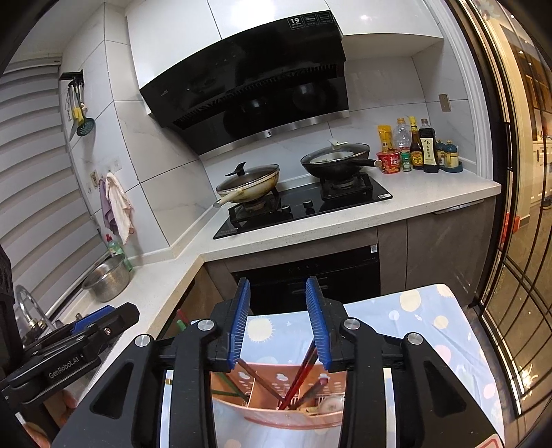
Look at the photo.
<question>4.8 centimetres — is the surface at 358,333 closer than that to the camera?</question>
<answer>No</answer>
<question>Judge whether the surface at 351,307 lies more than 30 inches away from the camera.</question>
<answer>No</answer>
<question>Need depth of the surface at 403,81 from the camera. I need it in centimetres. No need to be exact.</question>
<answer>Approx. 85 centimetres</answer>
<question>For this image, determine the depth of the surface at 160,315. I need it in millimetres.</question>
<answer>Approx. 535 millimetres</answer>
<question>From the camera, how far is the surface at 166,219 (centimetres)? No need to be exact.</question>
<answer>Approx. 85 centimetres</answer>
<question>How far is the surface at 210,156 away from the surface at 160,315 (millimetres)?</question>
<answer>Approx. 950 millimetres</answer>
